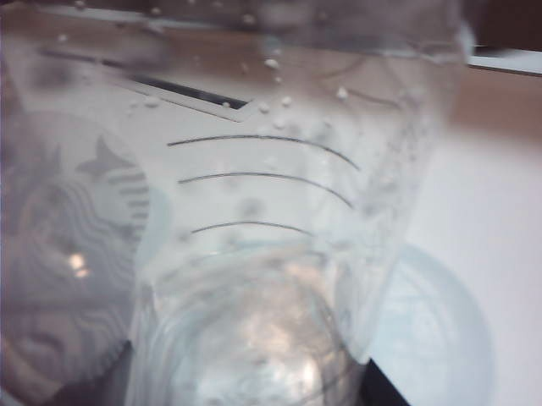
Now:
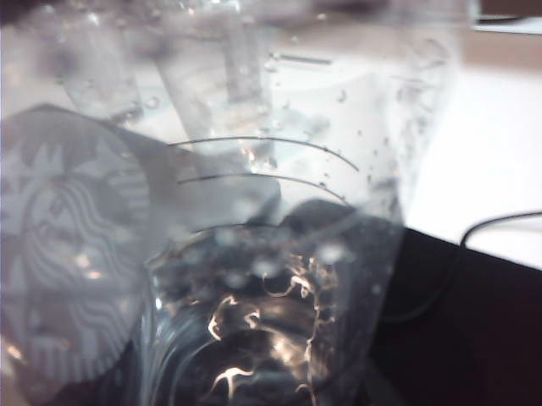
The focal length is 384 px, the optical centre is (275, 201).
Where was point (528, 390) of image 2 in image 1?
out of view
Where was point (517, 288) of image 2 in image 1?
out of view
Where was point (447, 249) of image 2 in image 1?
out of view
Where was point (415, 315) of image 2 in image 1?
out of view
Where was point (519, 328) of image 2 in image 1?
out of view
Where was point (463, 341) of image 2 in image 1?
out of view
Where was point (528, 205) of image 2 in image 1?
out of view
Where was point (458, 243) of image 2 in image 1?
out of view
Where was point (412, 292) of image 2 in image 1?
out of view
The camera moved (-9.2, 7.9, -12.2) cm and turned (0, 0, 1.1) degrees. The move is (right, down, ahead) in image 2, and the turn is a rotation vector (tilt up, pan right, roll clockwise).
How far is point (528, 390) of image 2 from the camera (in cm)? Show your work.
Match in image 1: out of view, so can't triangulate
Depth ≈ 14.6 cm
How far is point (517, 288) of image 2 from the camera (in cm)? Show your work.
Match in image 1: out of view, so can't triangulate
Depth ≈ 18.1 cm
